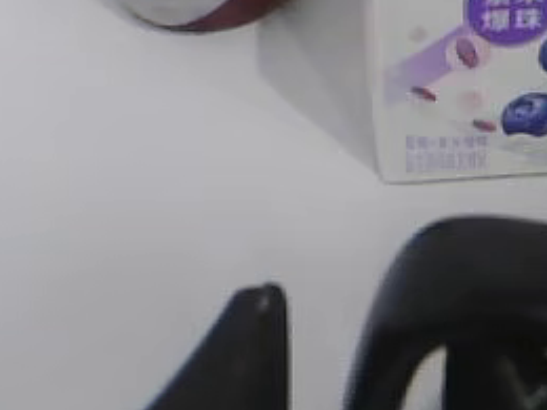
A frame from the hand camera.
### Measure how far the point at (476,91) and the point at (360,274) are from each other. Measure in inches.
Roughly 1.8 inches

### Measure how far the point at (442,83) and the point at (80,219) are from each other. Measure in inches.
Roughly 3.4 inches

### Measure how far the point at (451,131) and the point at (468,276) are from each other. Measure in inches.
Roughly 4.9 inches

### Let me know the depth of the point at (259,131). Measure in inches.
Roughly 10.0 inches

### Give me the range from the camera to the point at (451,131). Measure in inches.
Roughly 8.8 inches

